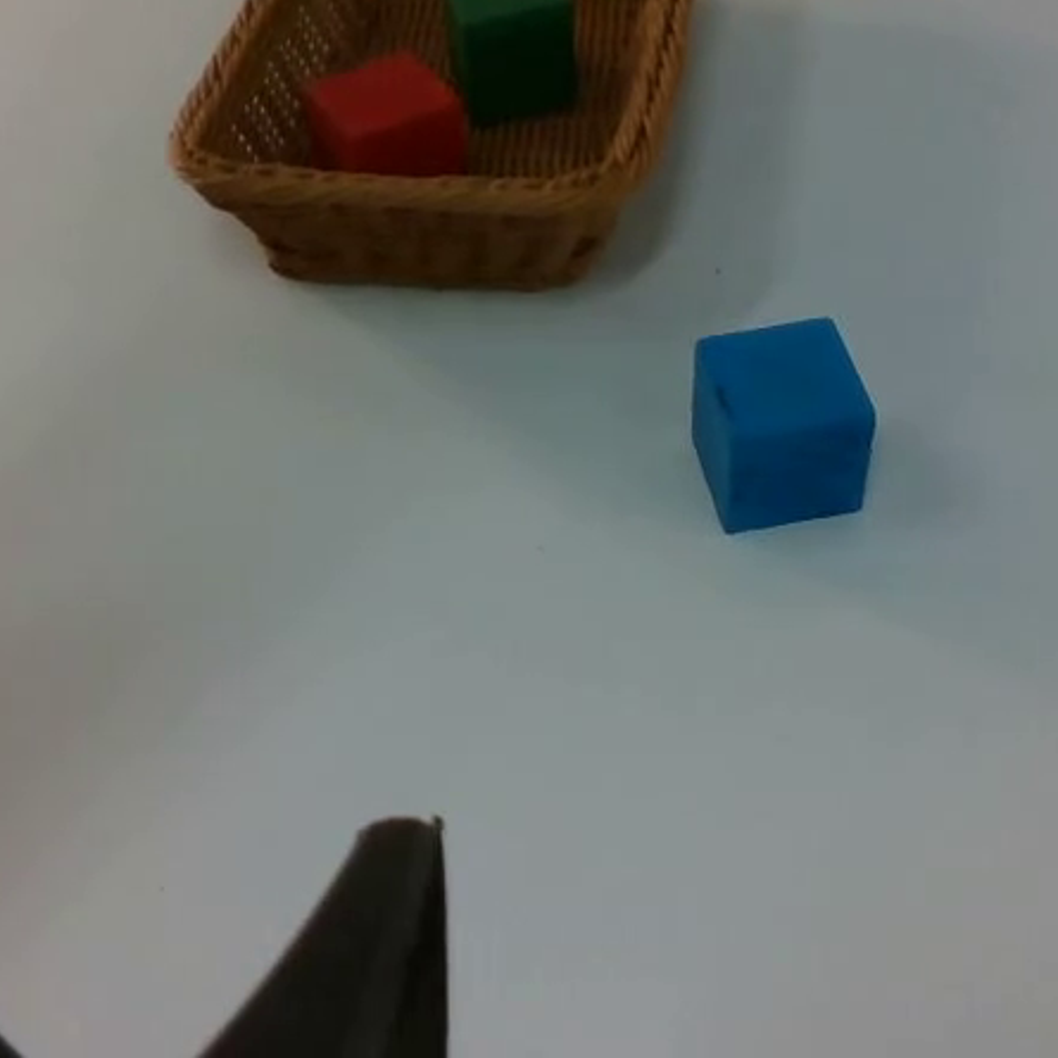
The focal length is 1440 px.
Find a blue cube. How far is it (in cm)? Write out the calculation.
Position in the image: (785, 422)
Endpoints: (766, 325), (801, 522)
Apparent size = sqrt((801 - 766)^2 + (522 - 325)^2) = 200 px
Physical size: about 6.9 cm
Distance = focal length * physical size / apparent size = 1440 * 6.9 / 200 = 49.7 cm
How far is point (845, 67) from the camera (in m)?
0.687
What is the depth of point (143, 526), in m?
0.532
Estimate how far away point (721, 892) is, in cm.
41.9
